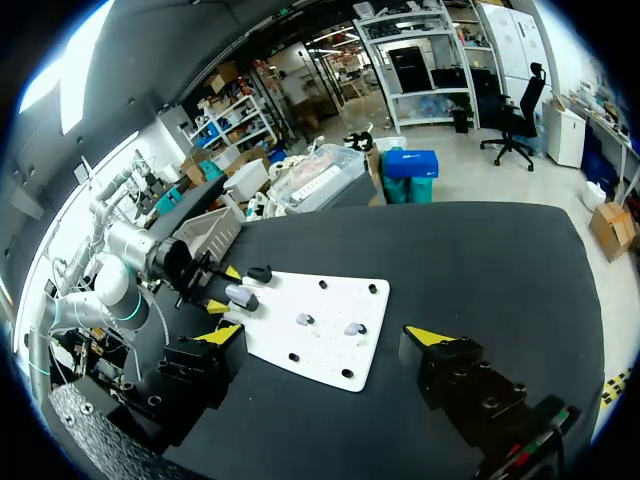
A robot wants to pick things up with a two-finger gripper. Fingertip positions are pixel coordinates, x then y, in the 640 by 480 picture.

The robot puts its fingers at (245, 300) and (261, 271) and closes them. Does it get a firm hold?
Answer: No

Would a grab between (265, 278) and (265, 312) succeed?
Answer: No

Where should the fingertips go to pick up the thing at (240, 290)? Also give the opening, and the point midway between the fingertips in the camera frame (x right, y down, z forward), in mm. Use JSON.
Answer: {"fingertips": [[238, 312], [252, 288]], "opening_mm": 51, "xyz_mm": [-142, 89, 353]}

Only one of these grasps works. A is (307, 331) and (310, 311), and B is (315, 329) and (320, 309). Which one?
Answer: A

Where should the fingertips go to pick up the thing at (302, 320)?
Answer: [[304, 332], [309, 310]]

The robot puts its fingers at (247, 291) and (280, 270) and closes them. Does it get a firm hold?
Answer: No

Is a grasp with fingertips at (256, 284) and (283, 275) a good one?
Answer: No

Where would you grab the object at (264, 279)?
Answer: [[248, 282], [281, 276]]

